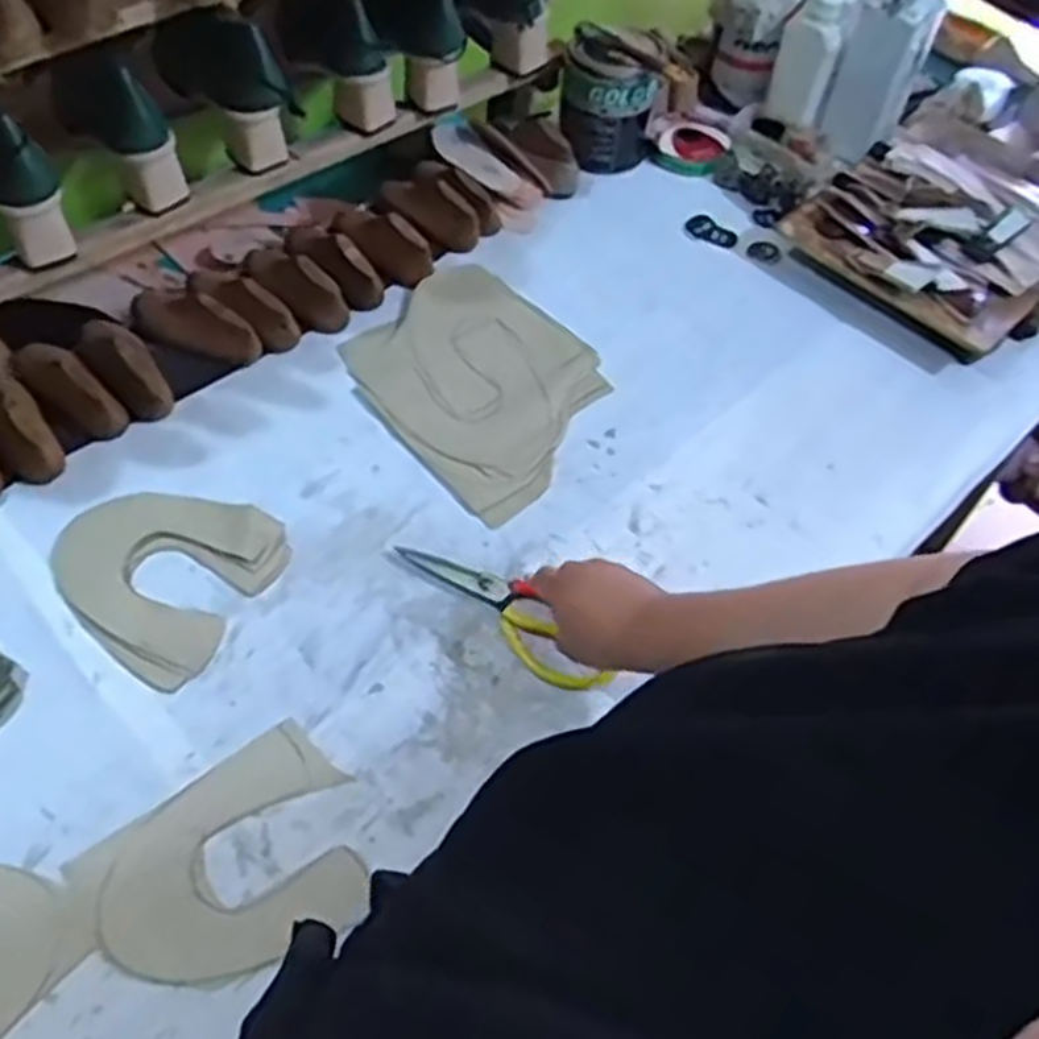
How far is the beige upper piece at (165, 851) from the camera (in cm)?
69.7
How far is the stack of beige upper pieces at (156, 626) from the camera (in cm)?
83.5
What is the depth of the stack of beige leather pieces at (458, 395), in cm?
98.4
